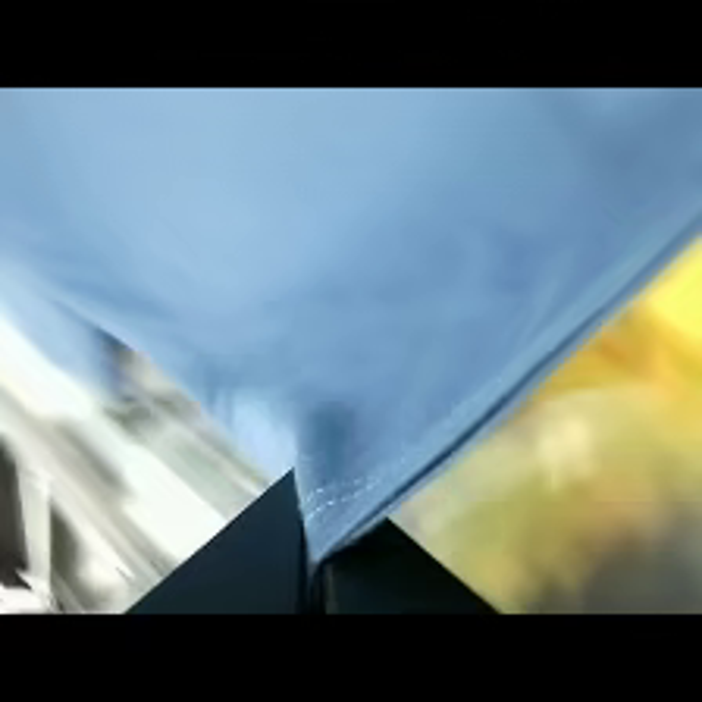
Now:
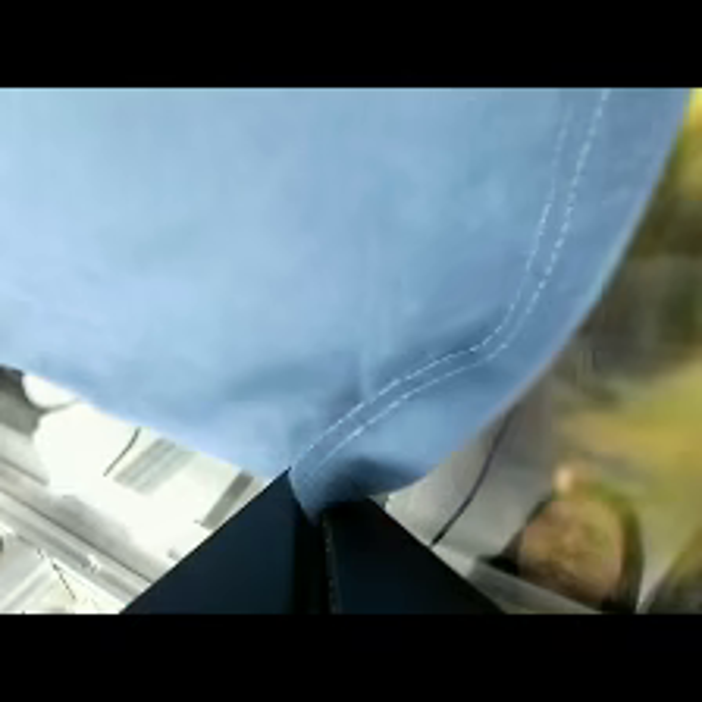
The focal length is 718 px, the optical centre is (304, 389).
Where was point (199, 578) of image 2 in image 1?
on the gripper
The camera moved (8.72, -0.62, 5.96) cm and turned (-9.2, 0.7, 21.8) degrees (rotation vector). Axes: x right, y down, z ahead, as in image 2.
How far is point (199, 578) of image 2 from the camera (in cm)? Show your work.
Same point in image 1: it moves with the camera, so can't triangulate
Depth ≈ 13.1 cm
